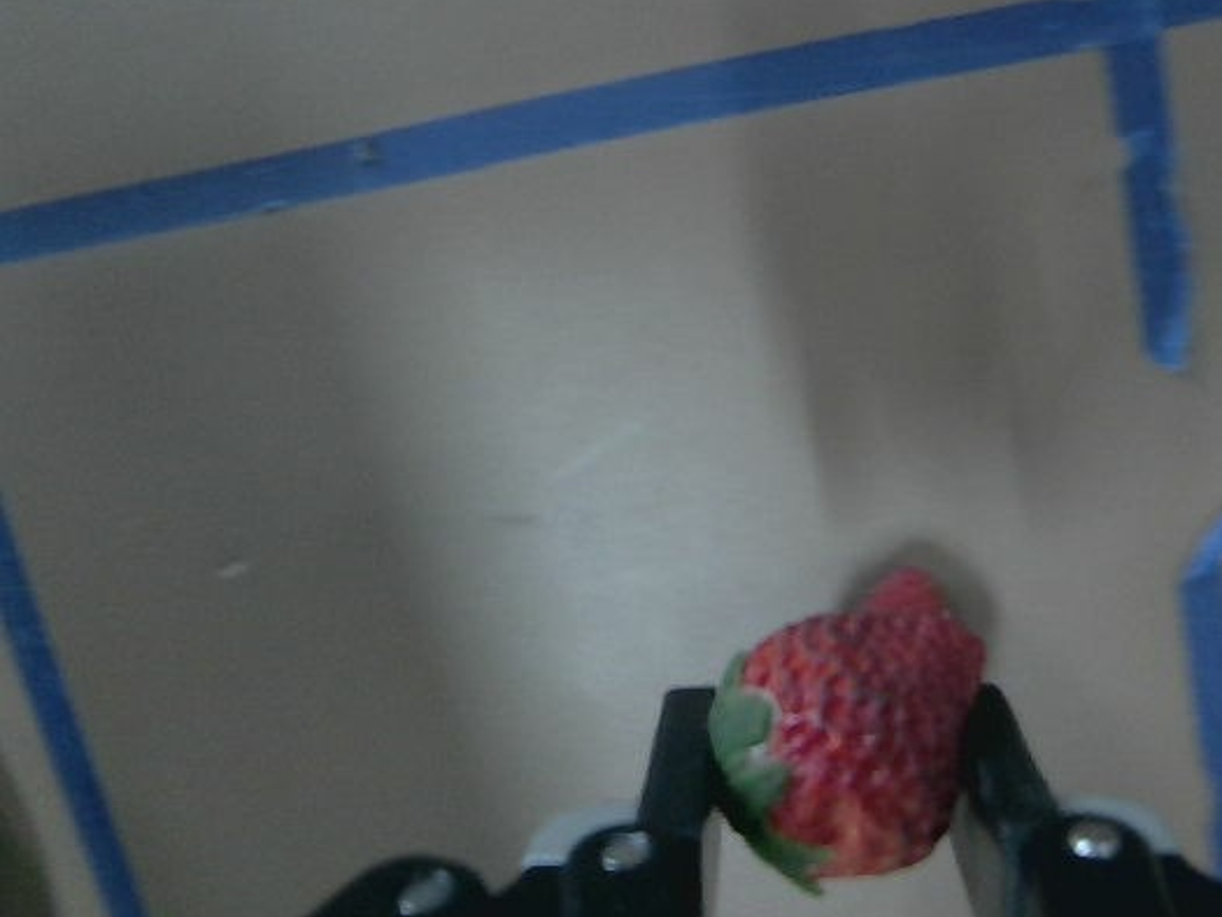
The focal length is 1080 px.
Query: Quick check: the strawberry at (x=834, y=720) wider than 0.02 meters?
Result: Yes
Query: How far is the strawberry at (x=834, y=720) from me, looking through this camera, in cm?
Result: 12.8 centimeters
